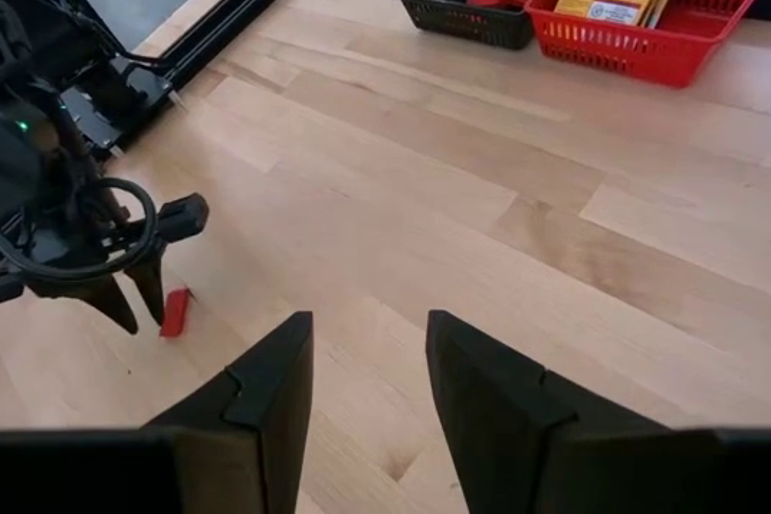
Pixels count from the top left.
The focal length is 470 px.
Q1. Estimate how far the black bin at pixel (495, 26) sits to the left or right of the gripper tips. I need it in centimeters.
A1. In the left-right direction, the black bin is displaced from the claw by 14.9 cm right.

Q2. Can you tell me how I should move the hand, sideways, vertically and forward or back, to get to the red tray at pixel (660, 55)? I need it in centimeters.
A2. From the current fingertip position, the red tray is reached by moving 25.1 cm right, 7.2 cm up and 30.5 cm forward.

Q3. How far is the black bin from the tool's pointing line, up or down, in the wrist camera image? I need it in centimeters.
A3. The end-effector-frame vertical offset from the gripper line to the black bin comes out to 10.2 cm up.

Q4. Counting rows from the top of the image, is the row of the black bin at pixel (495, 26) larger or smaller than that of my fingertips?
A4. The row number is smaller for the black bin at pixel (495, 26).

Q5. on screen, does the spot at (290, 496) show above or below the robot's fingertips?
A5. The spot at (290, 496) appears below the robot's fingertips in the image.

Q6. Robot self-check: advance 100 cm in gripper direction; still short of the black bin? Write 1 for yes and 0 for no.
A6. 0

